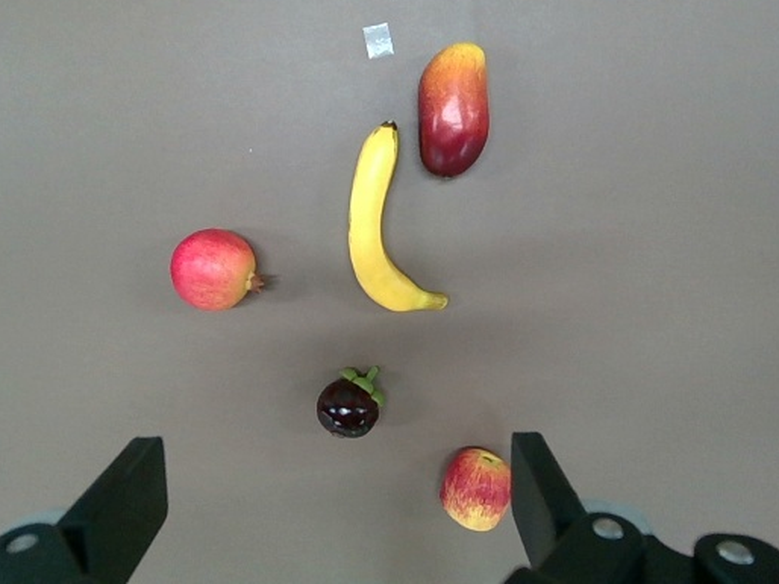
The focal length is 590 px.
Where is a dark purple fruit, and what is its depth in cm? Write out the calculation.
Pixel: (349, 402)
Edges: (350, 369), (350, 437)
Size in the image = 437 - 369 = 68 px
Physical size ≈ 6.5 cm
Distance from the camera = focal length · physical size / size in the image = 590 · 6.5 / 68 = 56.4 cm
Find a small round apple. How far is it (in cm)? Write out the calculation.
Pixel: (476, 484)
Edges: (459, 524), (494, 453)
Size in the image = √((494 - 459)² + (524 - 453)²) = 79 px
Physical size ≈ 7.5 cm
Distance from the camera = focal length · physical size / size in the image = 590 · 7.5 / 79 = 56.0 cm
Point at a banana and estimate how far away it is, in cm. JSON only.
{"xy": [382, 281], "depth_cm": 56.1}
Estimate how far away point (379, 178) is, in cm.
54.4
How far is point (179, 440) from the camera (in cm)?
62.8
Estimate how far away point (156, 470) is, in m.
0.146
